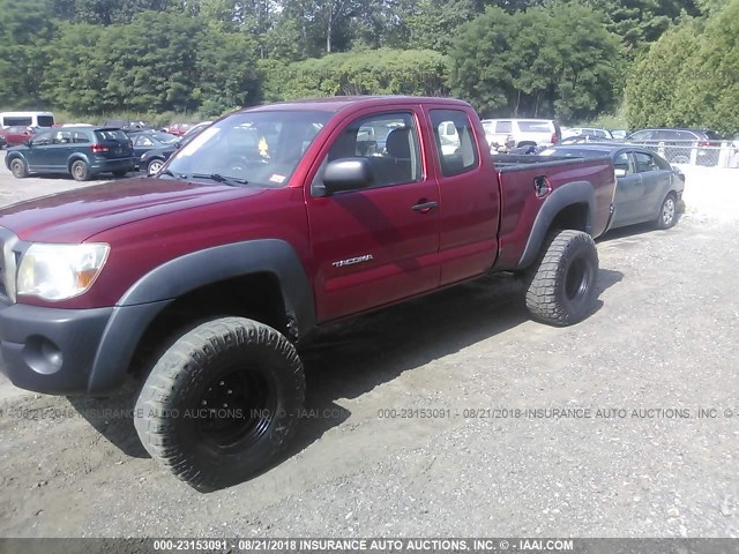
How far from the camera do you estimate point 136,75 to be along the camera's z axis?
54.7 m

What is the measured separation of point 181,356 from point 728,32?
30.7 meters

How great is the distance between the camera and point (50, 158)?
19.0 m

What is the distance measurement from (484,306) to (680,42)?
3061cm

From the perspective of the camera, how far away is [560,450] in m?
3.59

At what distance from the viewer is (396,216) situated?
4023mm

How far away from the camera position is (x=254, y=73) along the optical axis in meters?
58.9

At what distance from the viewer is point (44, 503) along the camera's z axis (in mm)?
3158

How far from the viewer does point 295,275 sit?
3.47 metres

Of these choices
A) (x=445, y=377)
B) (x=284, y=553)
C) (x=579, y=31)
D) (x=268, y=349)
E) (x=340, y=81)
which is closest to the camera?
(x=284, y=553)

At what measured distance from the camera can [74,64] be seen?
187ft

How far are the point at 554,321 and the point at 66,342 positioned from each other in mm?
3983

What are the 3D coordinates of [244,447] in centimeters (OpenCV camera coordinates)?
(-65, 89, 335)

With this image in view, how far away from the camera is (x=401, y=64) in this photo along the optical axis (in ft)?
185

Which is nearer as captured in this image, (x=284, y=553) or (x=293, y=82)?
(x=284, y=553)

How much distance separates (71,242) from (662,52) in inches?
1360

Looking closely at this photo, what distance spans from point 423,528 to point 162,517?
123 cm

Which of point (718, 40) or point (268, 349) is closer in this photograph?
point (268, 349)

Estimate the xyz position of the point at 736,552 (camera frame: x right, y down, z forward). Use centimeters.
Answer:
(160, 120, 279)

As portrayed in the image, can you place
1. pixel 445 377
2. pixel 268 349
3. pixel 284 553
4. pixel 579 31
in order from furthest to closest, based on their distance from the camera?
pixel 579 31
pixel 445 377
pixel 268 349
pixel 284 553

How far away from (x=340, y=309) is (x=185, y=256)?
3.53 feet

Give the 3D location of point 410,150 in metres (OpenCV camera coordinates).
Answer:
(0.28, -0.85, 4.32)
